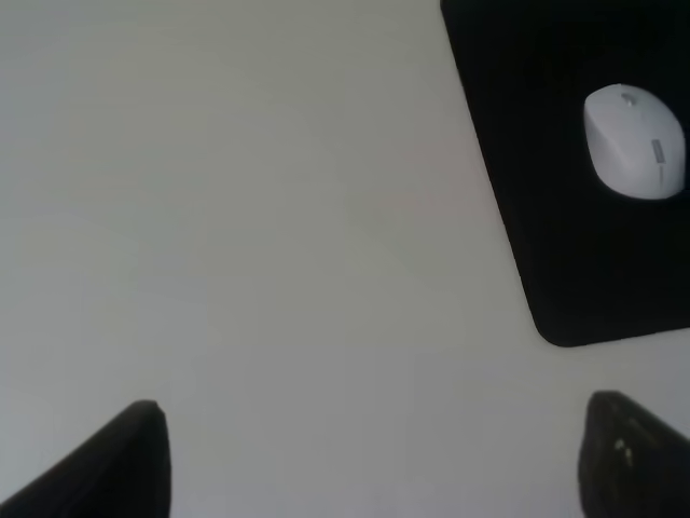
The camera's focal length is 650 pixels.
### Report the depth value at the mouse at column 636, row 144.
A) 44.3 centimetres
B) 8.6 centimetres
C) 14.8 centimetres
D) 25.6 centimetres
A

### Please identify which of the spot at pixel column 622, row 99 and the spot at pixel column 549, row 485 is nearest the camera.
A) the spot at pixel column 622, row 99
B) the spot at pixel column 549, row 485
B

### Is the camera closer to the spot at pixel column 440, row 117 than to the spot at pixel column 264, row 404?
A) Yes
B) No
B

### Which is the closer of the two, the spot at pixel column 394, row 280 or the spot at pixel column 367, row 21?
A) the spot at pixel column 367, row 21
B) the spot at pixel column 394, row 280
B

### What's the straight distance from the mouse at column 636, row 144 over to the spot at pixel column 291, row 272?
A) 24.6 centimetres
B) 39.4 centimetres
A

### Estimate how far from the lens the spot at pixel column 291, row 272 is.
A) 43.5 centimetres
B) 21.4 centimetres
A

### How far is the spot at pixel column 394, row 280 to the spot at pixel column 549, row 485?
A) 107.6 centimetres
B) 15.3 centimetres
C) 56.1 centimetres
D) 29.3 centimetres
B

